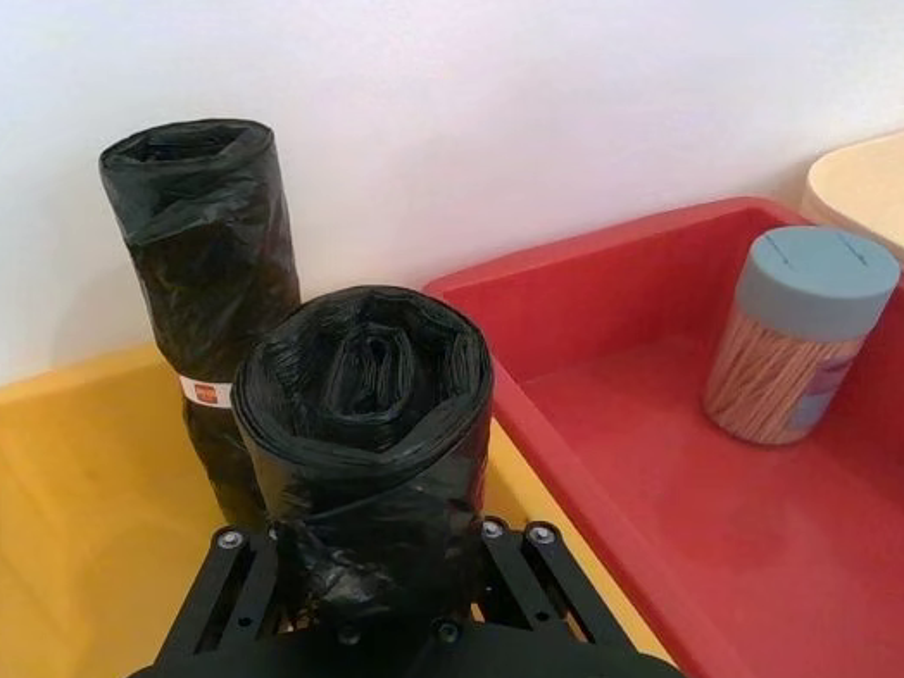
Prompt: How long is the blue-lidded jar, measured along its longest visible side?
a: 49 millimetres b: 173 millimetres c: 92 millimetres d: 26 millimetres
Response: c

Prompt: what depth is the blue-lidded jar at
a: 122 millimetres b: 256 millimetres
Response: b

